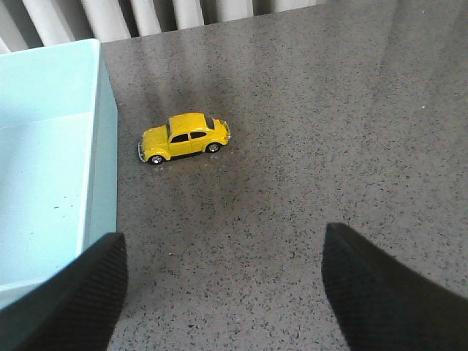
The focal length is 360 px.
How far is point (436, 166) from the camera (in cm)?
39.5
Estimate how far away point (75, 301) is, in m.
0.08
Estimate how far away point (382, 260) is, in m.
0.09
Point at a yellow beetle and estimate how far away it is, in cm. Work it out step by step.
Pixel: (191, 133)
Edges: (138, 145), (228, 126)
Span in the image = √((228 - 138)² + (145 - 126)²) = 92 px
True span ≈ 11.2 cm
Depth = focal length × true span / span in the image = 360 × 11.2 / 92 = 43.8 cm
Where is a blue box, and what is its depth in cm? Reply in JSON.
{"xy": [59, 109], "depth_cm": 49.4}
